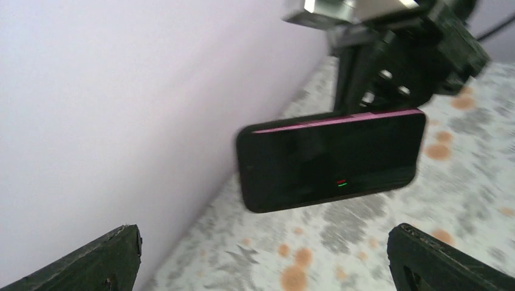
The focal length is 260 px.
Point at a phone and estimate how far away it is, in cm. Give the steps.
Location: (319, 159)
Endpoints: (239, 171), (420, 143)
Apparent size = sqrt((420 - 239)^2 + (171 - 143)^2) = 183 px
Physical size ≈ 14.3 cm
Depth = focal length * physical size / apparent size = 260 * 14.3 / 183 = 20.3 cm
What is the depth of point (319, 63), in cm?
83.5
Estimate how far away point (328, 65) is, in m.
0.824
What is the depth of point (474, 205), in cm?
41.9
